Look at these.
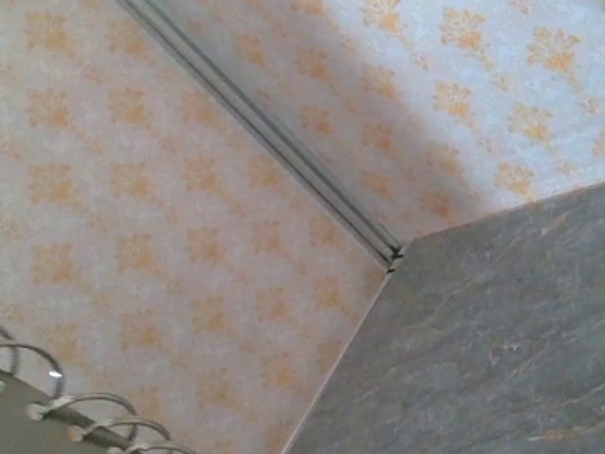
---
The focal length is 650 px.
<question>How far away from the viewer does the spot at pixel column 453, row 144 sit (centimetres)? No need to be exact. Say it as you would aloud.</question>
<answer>seventy-nine centimetres</answer>
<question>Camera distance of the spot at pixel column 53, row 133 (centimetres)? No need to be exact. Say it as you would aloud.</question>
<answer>eighty-two centimetres</answer>
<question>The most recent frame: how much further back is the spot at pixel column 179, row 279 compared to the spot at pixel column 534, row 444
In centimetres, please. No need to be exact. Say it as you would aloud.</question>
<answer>thirty-seven centimetres</answer>
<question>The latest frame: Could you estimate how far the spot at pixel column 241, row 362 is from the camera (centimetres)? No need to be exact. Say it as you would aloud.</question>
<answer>eighty-eight centimetres</answer>
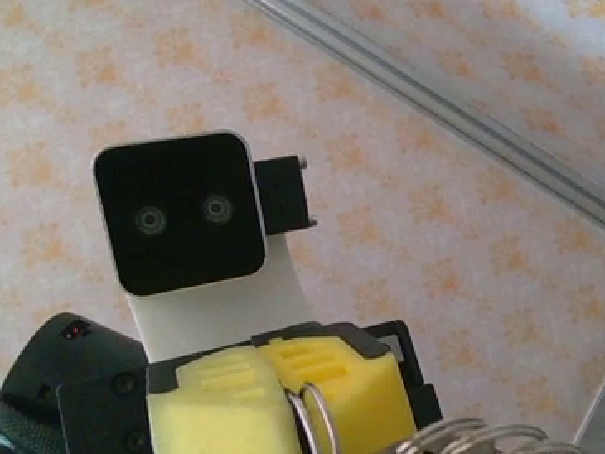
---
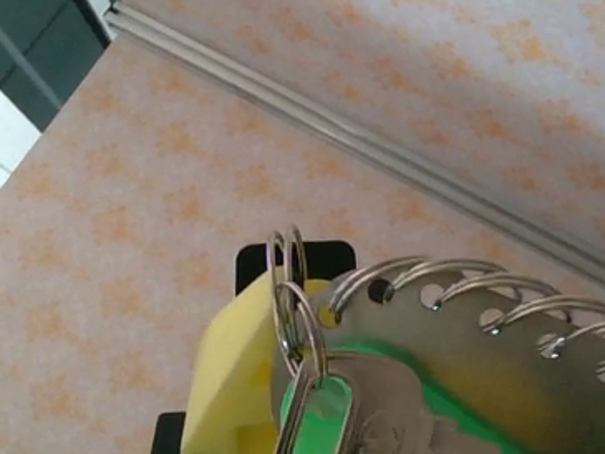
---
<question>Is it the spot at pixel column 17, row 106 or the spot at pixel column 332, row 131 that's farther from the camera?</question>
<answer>the spot at pixel column 17, row 106</answer>
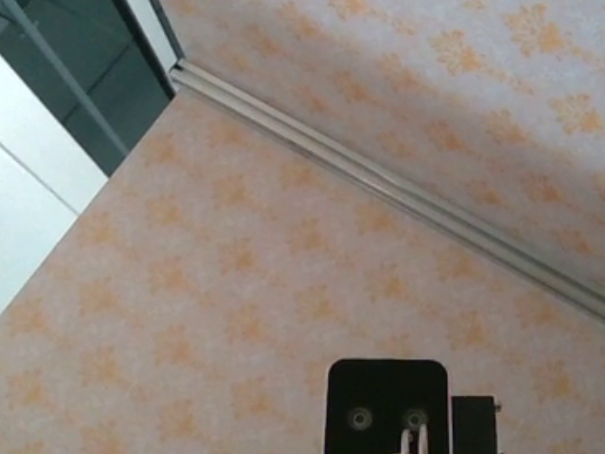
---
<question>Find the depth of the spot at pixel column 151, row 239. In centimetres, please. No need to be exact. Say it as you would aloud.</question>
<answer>ninety centimetres</answer>
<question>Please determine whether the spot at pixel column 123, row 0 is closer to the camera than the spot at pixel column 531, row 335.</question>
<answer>no</answer>
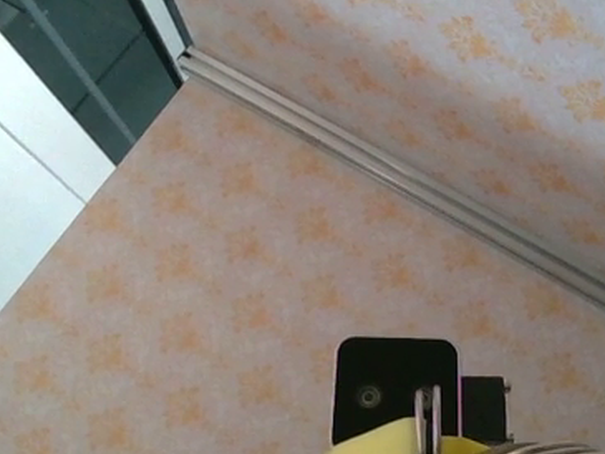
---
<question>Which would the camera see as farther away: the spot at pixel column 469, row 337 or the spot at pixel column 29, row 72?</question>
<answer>the spot at pixel column 29, row 72</answer>
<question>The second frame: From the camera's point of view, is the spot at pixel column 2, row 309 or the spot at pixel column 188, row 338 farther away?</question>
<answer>the spot at pixel column 2, row 309</answer>
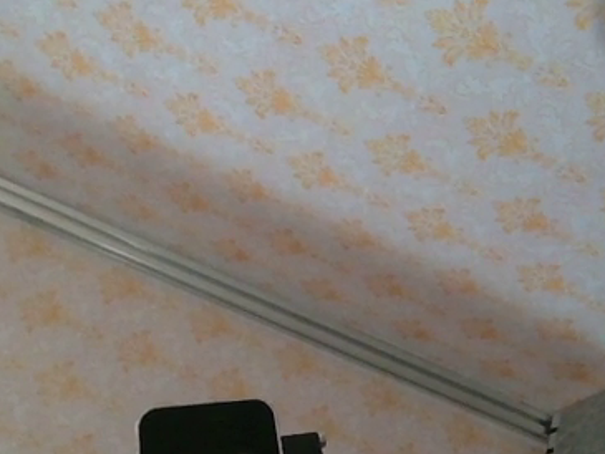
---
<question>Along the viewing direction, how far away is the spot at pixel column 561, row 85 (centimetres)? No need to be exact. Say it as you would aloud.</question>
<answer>forty-four centimetres</answer>
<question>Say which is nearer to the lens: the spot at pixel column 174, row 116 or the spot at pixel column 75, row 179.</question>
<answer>the spot at pixel column 174, row 116</answer>
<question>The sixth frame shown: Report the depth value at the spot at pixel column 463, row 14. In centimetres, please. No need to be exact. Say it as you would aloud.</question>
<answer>forty-three centimetres</answer>
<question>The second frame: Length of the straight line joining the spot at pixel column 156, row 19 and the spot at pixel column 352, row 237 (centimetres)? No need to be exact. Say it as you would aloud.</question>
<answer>thirty-six centimetres</answer>
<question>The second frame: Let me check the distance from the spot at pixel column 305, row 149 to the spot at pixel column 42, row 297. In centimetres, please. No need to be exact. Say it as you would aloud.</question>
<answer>thirty-six centimetres</answer>
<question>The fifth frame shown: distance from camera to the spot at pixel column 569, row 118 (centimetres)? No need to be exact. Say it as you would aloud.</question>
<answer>fifty-eight centimetres</answer>
